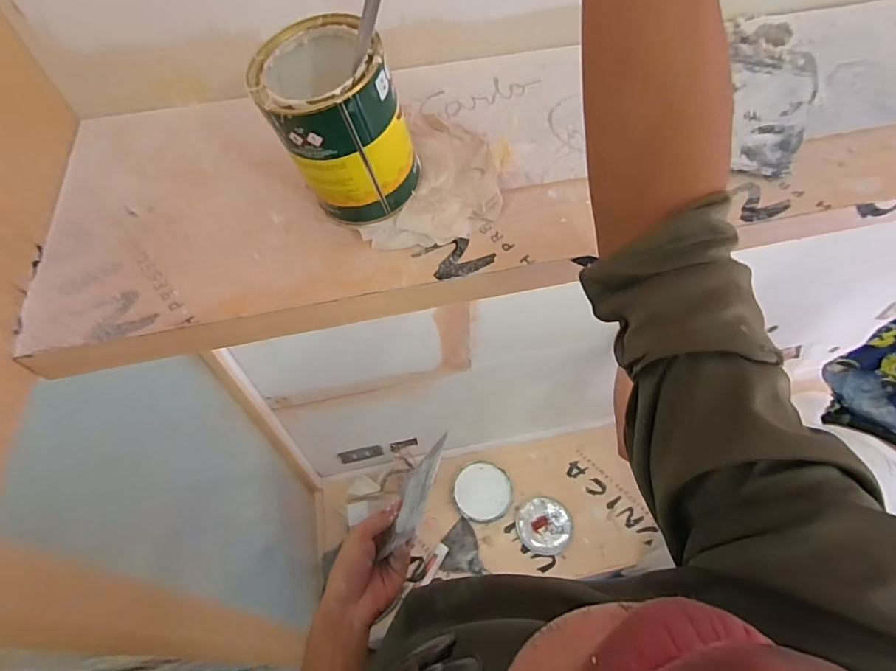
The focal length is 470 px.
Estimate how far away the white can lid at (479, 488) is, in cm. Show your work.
Opposite edges: (481, 461), (481, 522)
True size ≈ 17.9 cm
Size in pixels = 522 − 461 = 61 px
Depth = focal length × true size / size in pixels = 470 × 17.9 / 61 = 137.9 cm
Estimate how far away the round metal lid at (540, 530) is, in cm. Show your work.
Opposite edges: (544, 496), (544, 556)
True size ≈ 16.6 cm
Size in pixels = 556 − 496 = 60 px
Depth = focal length × true size / size in pixels = 470 × 16.6 / 60 = 130.0 cm
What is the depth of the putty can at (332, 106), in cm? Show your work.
Opposite edges: (287, 26), (402, 206)
True size ≈ 18.7 cm
Size in pixels = √((402 − 287)² + (206 − 26)²) = 214 px
Depth = focal length × true size / size in pixels = 470 × 18.7 / 214 = 41.1 cm
